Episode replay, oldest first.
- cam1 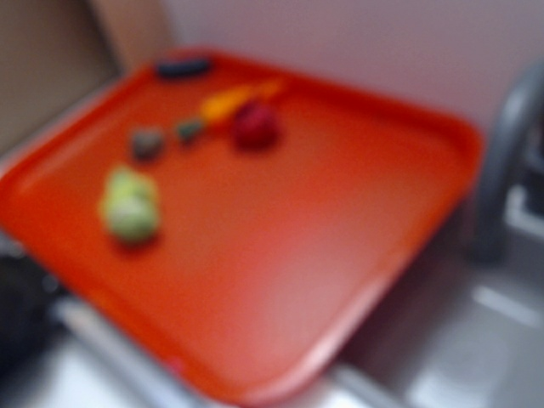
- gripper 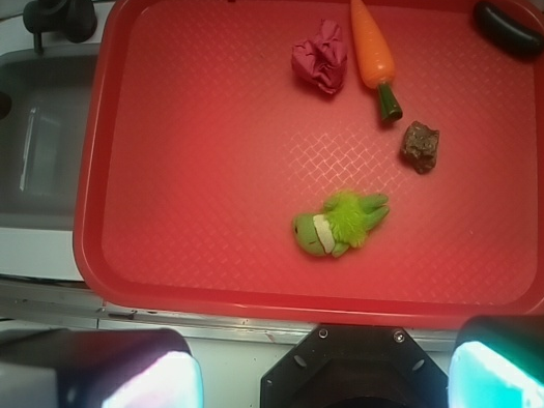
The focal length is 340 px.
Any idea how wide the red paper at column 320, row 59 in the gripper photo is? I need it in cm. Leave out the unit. 4.4
